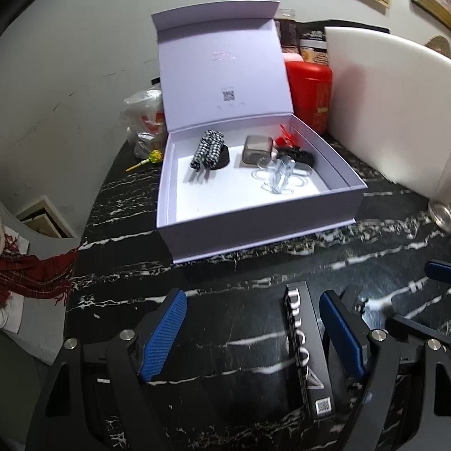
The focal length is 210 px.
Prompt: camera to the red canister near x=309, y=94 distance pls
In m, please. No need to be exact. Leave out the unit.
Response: 0.32

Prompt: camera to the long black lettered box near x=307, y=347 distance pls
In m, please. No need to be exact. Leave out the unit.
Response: 0.14

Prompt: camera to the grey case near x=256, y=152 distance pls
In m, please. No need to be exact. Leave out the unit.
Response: 0.30

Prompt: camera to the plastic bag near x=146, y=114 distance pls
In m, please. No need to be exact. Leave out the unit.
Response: 0.30

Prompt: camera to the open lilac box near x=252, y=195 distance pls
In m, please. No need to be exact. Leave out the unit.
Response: 0.28

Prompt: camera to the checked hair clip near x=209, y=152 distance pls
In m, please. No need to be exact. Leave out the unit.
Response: 0.29

